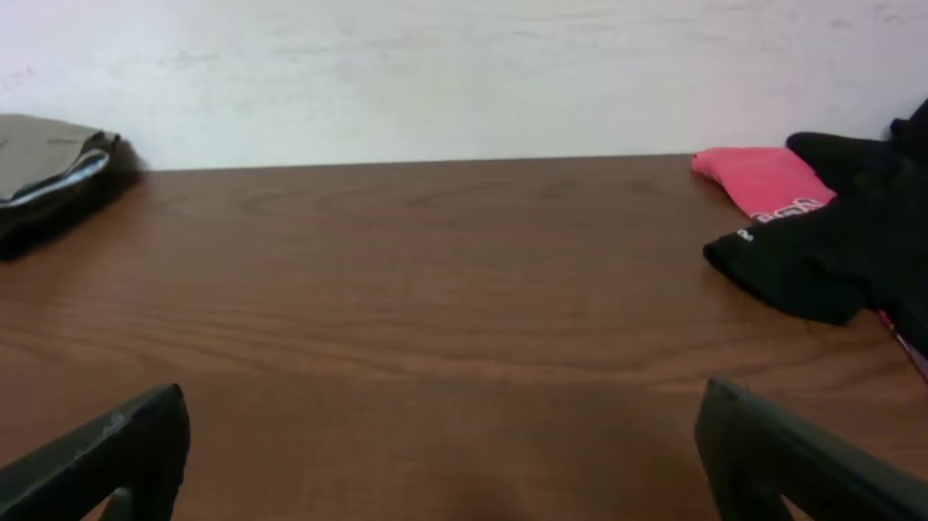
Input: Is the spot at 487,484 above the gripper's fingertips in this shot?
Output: No.
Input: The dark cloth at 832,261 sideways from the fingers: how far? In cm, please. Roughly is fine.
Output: Roughly 27 cm to the right for the dark cloth at 832,261.
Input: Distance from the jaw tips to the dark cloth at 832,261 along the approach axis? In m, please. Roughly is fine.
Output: That'd be 0.24 m.
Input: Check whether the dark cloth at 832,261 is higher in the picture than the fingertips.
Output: Yes.
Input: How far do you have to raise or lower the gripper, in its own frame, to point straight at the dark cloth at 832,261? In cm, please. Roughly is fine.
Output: The up/down offset of the dark cloth at 832,261 from the tool axis, in gripper coordinates, is 9 cm down.
